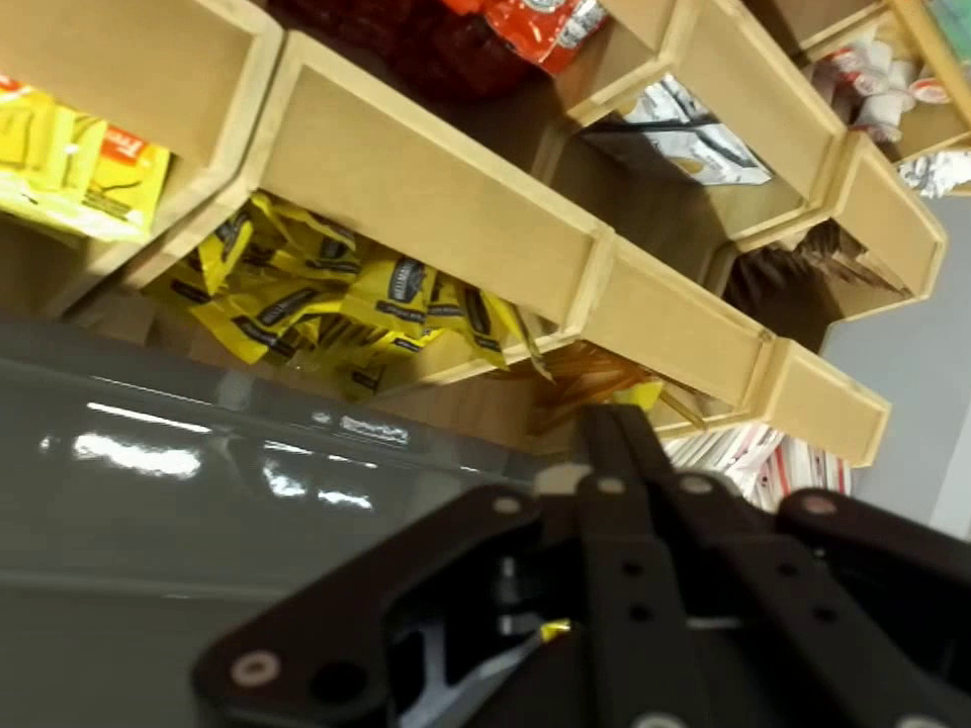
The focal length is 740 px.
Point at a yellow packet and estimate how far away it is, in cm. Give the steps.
Location: (383, 301)
Opposite edges: (379, 326), (405, 257)
Size in pixels = √((405 - 379)² + (326 - 257)²) = 74 px
Physical size ≈ 2.8 cm
Depth = focal length × physical size / size in pixels = 740 × 2.8 / 74 = 28.0 cm
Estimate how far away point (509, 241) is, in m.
0.31
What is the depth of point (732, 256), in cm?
50.1
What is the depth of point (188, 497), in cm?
42.8
